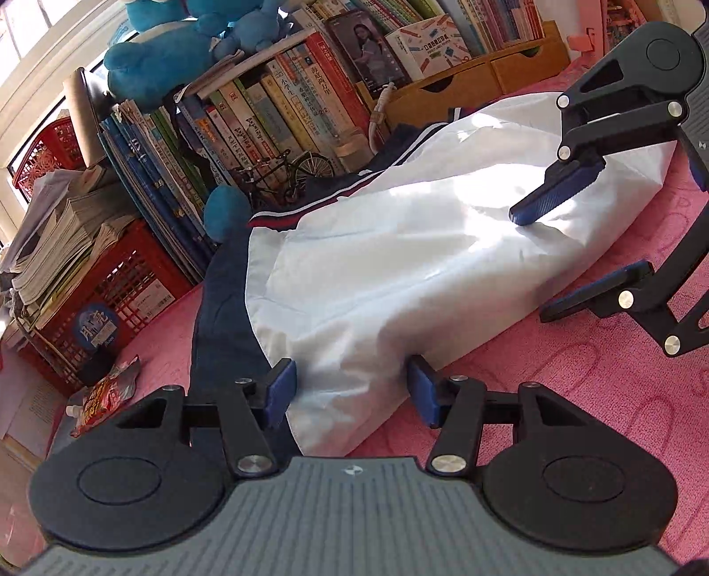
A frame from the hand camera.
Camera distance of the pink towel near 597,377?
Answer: Around 11.1cm.
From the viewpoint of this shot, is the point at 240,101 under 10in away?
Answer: No.
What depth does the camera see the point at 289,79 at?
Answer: Around 41.7cm.
